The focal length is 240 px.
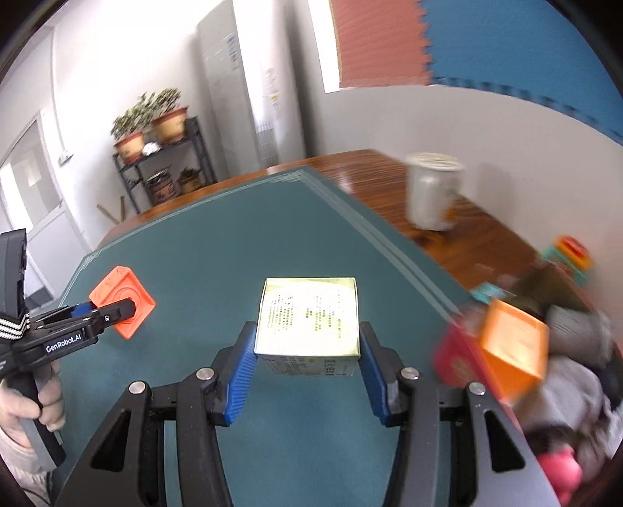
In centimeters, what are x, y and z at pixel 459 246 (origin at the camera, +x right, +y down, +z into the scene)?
(21.5, -2.7, 28.7)

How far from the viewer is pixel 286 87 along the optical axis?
1.07 meters

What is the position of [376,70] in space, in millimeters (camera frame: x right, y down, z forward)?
(216, -601, 531)

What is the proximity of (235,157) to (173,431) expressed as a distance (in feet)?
4.89

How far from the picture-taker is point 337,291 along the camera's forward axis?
11.8 centimetres

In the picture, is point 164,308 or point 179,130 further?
point 179,130

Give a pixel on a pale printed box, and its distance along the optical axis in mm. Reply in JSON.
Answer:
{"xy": [310, 316], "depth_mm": 111}

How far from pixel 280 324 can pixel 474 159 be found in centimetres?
45.6

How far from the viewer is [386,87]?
20.00 inches

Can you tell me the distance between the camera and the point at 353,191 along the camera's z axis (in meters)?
0.46

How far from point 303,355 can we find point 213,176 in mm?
1770

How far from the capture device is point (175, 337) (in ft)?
0.80

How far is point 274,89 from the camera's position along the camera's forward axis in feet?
3.38

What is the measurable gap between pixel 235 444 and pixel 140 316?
16.5 cm

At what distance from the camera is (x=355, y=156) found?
0.67 m

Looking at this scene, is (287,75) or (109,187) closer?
(287,75)

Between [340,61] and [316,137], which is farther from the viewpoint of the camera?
[316,137]

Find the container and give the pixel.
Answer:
(561,351)

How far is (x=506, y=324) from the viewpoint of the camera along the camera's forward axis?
0.13 meters
